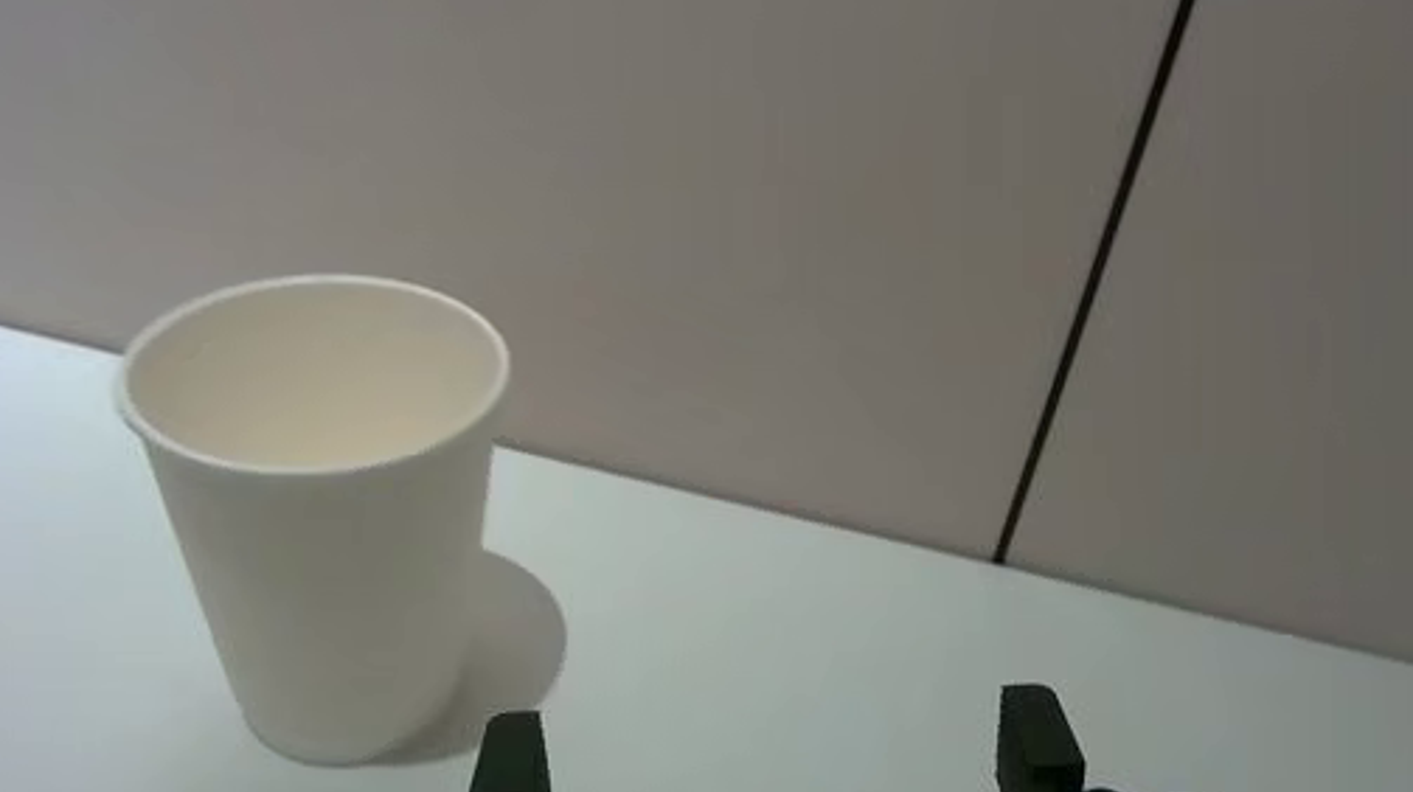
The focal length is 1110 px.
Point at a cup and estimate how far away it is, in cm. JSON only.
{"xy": [313, 411], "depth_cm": 31.0}
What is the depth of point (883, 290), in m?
0.360
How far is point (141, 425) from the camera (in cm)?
24.4
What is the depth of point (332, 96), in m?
0.371
